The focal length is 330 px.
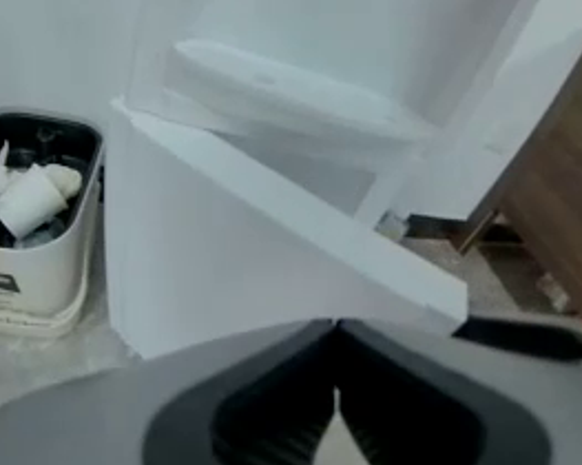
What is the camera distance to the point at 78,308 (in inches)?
15.71

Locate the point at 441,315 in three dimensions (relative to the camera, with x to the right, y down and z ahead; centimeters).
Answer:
(8.6, 5.1, 18.7)

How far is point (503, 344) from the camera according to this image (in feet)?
0.633

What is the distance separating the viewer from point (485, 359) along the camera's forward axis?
0.255 feet

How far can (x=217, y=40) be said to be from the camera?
21.2 centimetres

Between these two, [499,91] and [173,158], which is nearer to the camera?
[173,158]

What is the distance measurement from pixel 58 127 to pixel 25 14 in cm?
16.6

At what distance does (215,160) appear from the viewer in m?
0.222

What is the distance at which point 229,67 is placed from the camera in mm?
206

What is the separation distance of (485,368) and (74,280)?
17.12 inches

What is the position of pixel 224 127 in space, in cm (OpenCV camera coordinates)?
(-5.0, -7.6, 23.6)

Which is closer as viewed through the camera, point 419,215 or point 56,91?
point 56,91

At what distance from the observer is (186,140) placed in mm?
224

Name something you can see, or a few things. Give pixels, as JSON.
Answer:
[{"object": "white bin", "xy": [9, 209]}, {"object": "door", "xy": [255, 233]}]

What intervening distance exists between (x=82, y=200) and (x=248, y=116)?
0.268m

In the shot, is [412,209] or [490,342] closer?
[490,342]

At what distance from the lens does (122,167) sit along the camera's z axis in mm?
241

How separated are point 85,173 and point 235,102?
0.358 m
